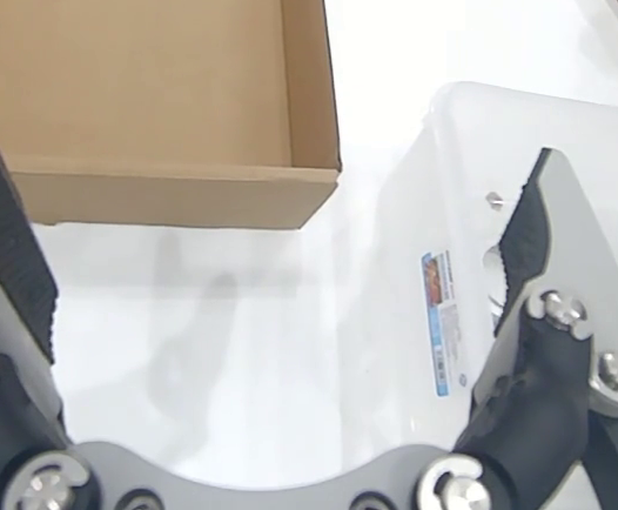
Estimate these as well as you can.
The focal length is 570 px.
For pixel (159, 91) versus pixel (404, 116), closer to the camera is pixel (159, 91).
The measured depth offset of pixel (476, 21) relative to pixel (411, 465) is 0.346 m.
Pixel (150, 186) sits 0.242 m from the camera.
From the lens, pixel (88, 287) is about 0.281 m away.
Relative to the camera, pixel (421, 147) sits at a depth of 0.286 m.
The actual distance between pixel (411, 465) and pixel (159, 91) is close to 0.293 m.
